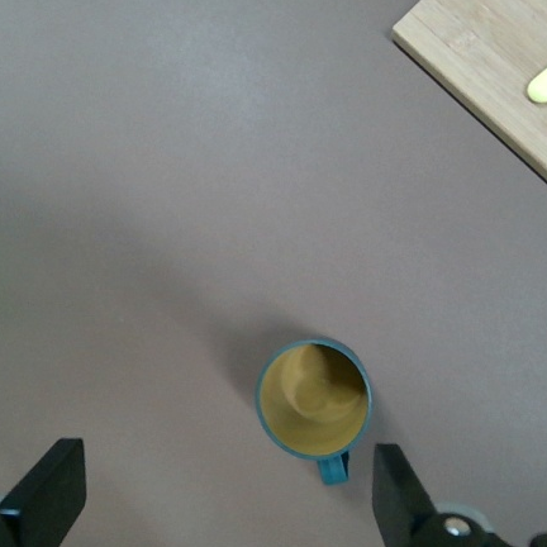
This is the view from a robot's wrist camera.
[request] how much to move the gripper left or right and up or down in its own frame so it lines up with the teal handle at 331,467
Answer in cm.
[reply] 6.0 centimeters to the right; 8.5 centimeters down
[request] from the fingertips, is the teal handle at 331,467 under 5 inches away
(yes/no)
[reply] No
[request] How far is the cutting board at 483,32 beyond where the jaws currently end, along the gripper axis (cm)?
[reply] 27.3 centimeters
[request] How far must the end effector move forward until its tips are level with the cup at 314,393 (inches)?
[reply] 10.2 inches
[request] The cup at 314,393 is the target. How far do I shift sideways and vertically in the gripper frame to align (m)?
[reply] 0.056 meters to the right; 0.055 meters down
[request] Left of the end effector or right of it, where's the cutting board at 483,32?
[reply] Right
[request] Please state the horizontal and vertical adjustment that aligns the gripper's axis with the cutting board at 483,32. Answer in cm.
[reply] 19.8 centimeters to the right; 25.3 centimeters up
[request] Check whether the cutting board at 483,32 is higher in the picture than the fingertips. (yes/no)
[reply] Yes
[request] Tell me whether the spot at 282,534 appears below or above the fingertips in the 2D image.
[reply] Below
